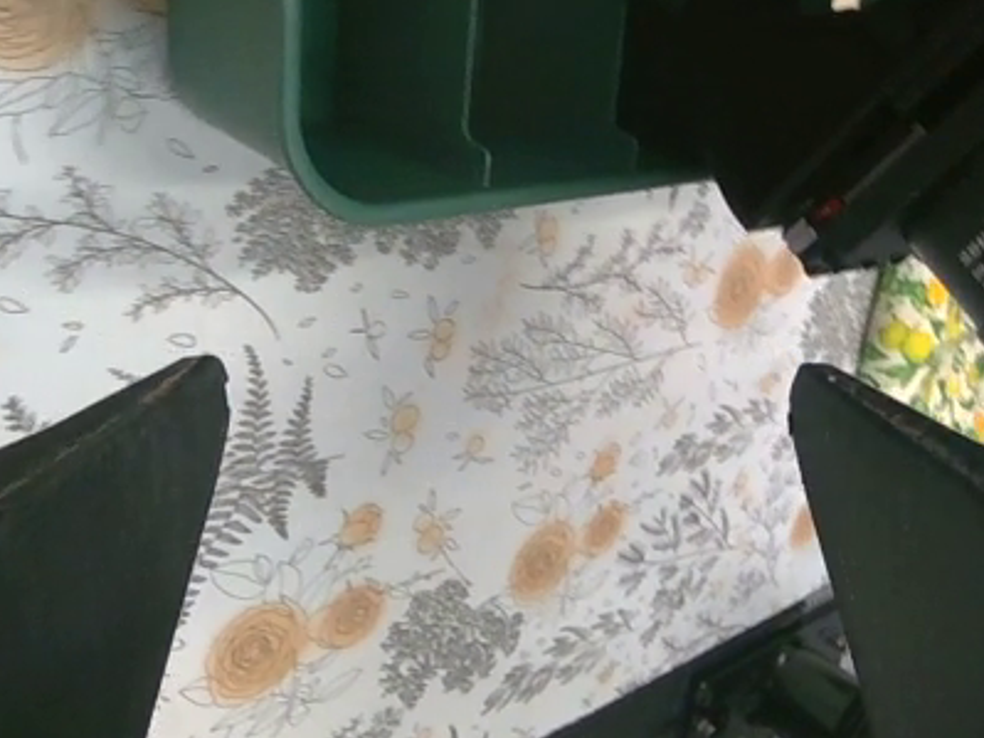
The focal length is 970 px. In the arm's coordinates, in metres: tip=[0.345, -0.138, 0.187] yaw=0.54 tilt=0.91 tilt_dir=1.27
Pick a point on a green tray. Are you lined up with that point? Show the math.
Green tray: at (400, 18)
Going straight down, the gripper lands at: (89, 188)
Offset right in the image ≈ 0.073 m
Offset up in the image ≈ 0.044 m
Image right, in the arm's axes = (cos(yaw), sin(yaw)) = (cos(0.54), sin(0.54)) = (0.858, 0.514)
Image up, in the arm's axes = (-sin(yaw), cos(yaw)) = (-0.514, 0.858)
Move = offset right × image right + offset up × image up = 0.073 × (0.858, 0.514) + 0.044 × (-0.514, 0.858) = (0.040, 0.075) m
New position = tip + move = (0.345, -0.138) + (0.040, 0.075) = (0.385, -0.063) m
Distance to move = √(0.040² + 0.075²) = 0.085 m
Lined up (within 0.02 m)? 0.085 ≥ 0.02, so no
